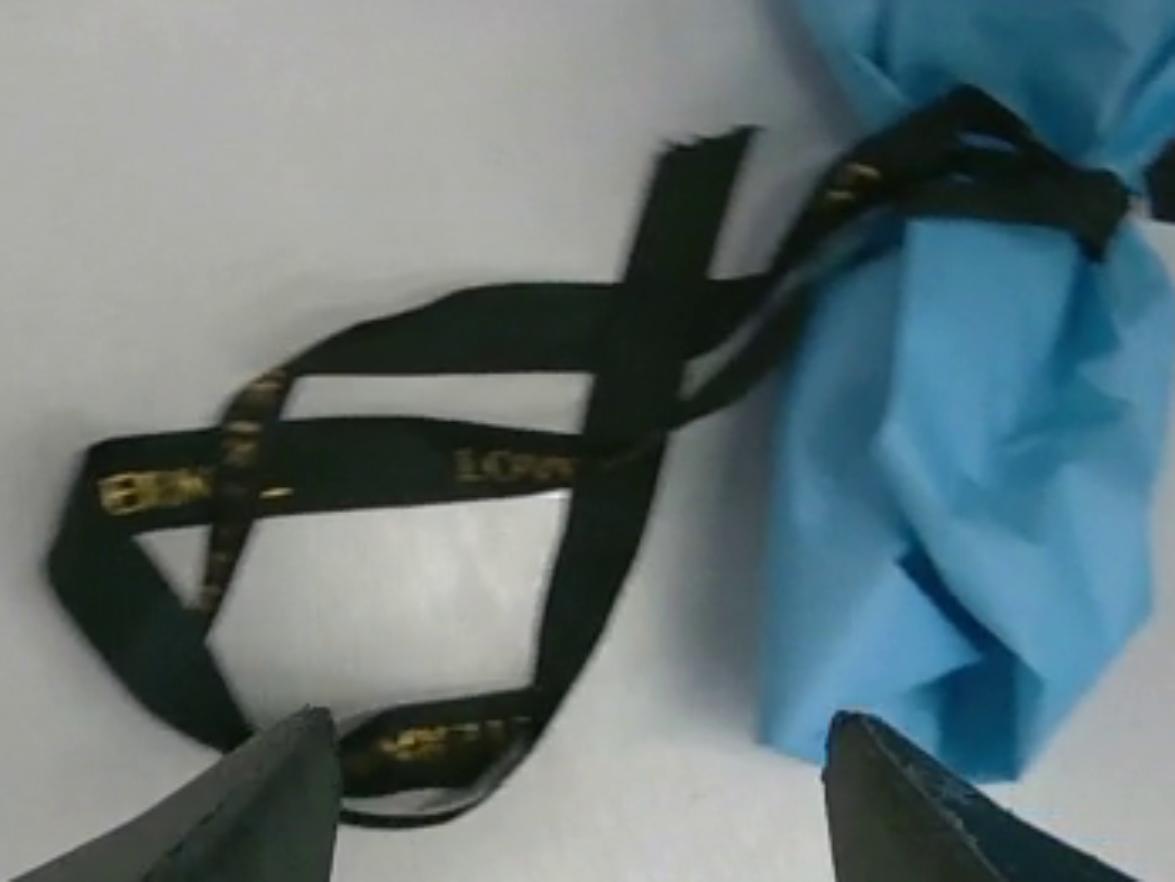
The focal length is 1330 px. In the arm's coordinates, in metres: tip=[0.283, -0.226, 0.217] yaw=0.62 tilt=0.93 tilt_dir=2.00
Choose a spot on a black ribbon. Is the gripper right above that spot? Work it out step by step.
Black ribbon: at (964, 156)
Going straight down, the gripper lands at: (398, 671)
Offset right in the image ≈ 0.137 m
Offset up in the image ≈ 0.131 m
Image right, in the arm's axes = (cos(yaw), sin(yaw)) = (cos(0.62), sin(0.62)) = (0.814, 0.581)
Image up, in the arm's axes = (-sin(yaw), cos(yaw)) = (-0.581, 0.814)
Move = offset right × image right + offset up × image up = 0.137 × (0.814, 0.581) + 0.131 × (-0.581, 0.814) = (0.035, 0.186) m
Target = tip + move = (0.283, -0.226) + (0.035, 0.186) = (0.318, -0.040) m
Distance to move = √(0.035² + 0.186²) = 0.189 m
Lined up (within 0.02 m)? 0.189 ≥ 0.02, so no
